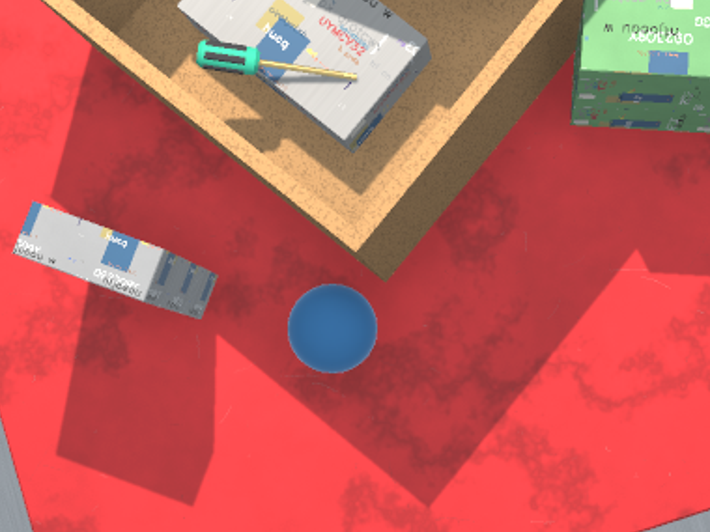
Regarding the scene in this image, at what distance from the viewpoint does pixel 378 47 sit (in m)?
1.134

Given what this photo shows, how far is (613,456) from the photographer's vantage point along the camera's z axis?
1.149m

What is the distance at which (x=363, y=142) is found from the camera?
1190 mm

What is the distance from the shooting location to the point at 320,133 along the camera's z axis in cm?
119.4

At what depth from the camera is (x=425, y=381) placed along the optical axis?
1170 mm

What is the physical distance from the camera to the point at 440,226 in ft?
3.872

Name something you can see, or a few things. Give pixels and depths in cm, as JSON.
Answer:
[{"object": "box", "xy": [307, 28], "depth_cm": 114.1}]
